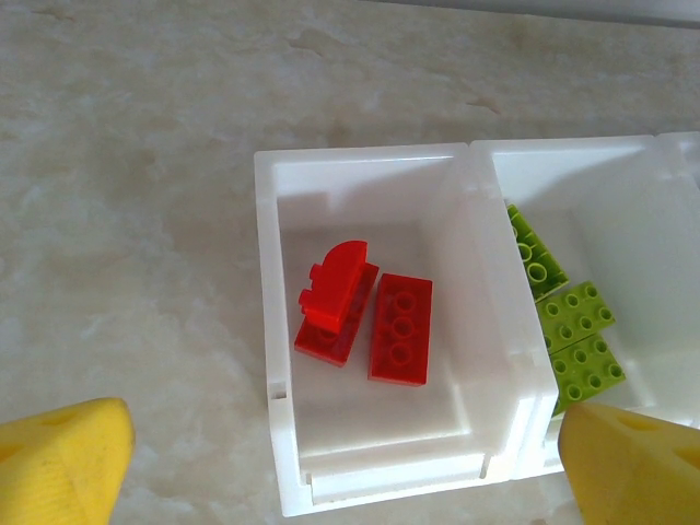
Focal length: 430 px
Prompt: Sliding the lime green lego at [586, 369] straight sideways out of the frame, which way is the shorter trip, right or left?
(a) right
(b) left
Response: (a)

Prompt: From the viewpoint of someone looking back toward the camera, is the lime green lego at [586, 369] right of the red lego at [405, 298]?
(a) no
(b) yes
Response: (a)

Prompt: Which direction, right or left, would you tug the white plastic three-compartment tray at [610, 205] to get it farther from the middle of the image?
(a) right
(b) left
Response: (a)

